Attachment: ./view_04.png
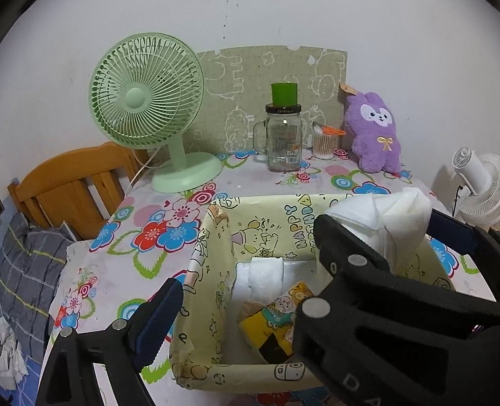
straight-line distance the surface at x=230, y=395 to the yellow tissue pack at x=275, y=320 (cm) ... 8.7
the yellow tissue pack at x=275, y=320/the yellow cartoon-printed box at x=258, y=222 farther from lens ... yellow cartoon-printed box
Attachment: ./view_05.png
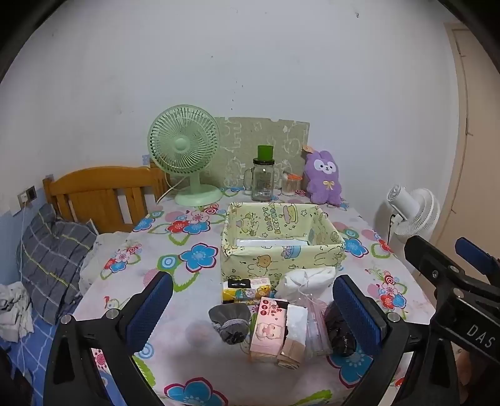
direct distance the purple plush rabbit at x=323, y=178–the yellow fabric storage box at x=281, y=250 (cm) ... 47.3
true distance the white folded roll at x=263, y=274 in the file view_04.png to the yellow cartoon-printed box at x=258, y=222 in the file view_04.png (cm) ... 5.6
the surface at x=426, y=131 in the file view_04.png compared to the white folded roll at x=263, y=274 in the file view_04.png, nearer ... white folded roll at x=263, y=274 in the file view_04.png
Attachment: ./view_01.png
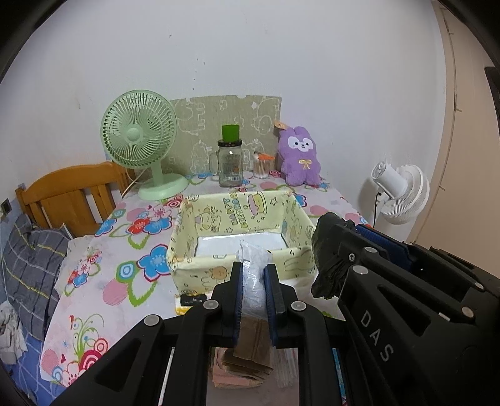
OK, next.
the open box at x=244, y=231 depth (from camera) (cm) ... 36.8
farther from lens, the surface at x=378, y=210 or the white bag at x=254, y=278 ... surface at x=378, y=210
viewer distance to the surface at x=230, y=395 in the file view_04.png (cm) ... 13.0
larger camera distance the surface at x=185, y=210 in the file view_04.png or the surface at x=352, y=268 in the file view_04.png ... surface at x=185, y=210 in the file view_04.png
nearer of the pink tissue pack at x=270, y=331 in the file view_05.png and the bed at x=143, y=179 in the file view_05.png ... pink tissue pack
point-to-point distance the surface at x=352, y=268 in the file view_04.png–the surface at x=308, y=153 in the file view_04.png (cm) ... 50.4
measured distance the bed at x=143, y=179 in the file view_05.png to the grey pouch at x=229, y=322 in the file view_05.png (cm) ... 70.9
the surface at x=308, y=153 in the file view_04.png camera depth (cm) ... 52.7
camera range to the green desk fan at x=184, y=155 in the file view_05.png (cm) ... 49.5
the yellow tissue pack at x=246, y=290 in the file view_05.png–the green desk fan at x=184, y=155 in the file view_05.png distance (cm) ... 40.3
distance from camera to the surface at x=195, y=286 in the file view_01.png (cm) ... 22.2
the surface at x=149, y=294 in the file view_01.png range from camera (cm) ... 26.4
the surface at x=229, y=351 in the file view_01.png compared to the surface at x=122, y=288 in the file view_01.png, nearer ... surface at x=229, y=351 in the file view_01.png
